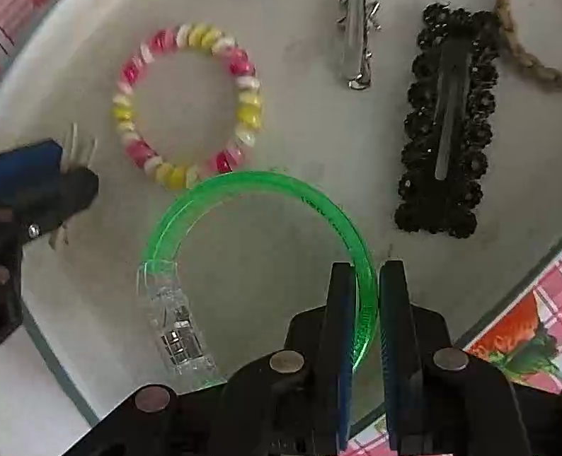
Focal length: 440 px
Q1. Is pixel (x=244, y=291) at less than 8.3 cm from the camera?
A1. Nope

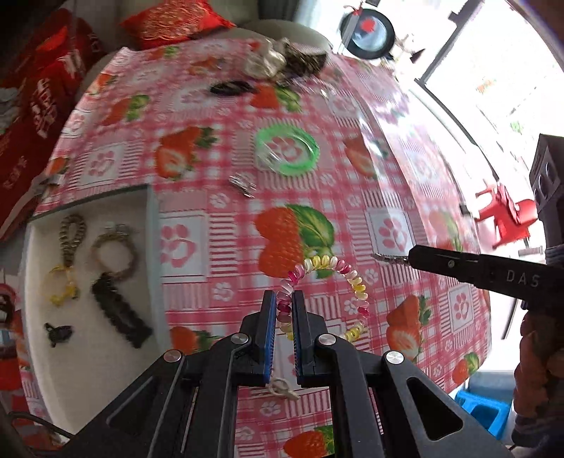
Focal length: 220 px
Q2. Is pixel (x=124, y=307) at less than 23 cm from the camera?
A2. Yep

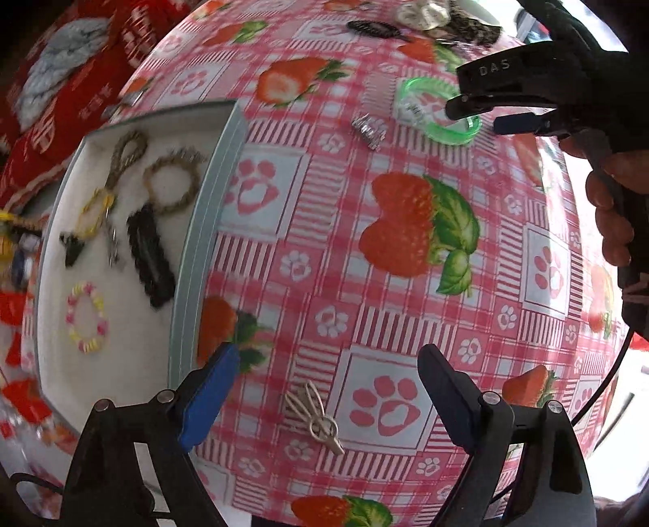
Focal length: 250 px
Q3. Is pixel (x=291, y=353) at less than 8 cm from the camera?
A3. Nope

